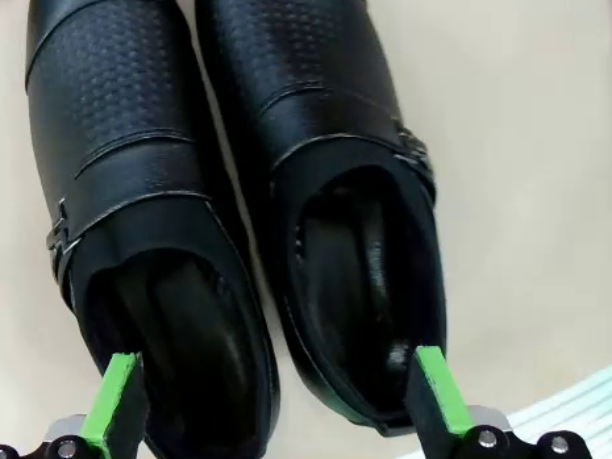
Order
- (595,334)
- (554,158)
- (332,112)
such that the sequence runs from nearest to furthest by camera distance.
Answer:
(332,112) → (554,158) → (595,334)

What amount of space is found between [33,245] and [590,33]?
1.254 ft

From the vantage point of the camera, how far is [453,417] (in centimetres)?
10.8

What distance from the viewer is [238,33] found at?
0.588ft

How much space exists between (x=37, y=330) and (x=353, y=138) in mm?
201

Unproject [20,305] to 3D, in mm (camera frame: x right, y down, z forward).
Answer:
(-157, 43, 229)

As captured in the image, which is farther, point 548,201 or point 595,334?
point 595,334

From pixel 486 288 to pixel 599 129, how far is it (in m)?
0.14

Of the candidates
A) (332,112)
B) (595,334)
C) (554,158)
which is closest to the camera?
(332,112)

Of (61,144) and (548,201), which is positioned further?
(548,201)

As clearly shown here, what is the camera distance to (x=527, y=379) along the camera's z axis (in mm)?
310

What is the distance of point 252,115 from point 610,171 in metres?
0.27

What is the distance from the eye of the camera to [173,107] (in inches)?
6.52

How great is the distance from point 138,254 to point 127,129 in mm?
48

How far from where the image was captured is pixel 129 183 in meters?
0.15

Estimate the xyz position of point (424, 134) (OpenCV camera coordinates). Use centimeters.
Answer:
(6.8, -5.4, 26.3)

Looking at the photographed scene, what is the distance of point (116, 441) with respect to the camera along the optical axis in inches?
4.17

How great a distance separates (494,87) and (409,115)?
0.202 feet

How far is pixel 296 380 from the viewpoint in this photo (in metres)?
0.27

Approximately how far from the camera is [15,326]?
0.23 meters

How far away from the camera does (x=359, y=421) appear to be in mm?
185

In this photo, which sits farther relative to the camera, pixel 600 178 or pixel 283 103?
pixel 600 178

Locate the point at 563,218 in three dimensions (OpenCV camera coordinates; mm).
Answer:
(177, -7, 295)
